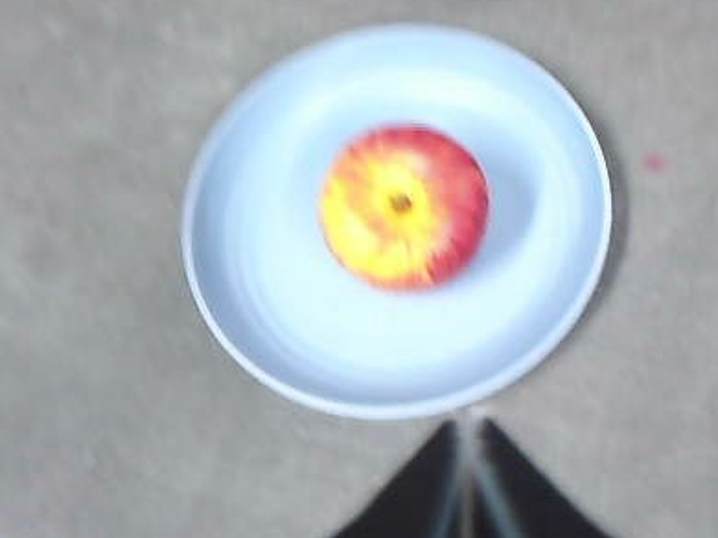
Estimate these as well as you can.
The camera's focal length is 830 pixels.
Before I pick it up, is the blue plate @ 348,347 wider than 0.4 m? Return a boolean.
false
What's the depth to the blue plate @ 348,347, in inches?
15.3 in
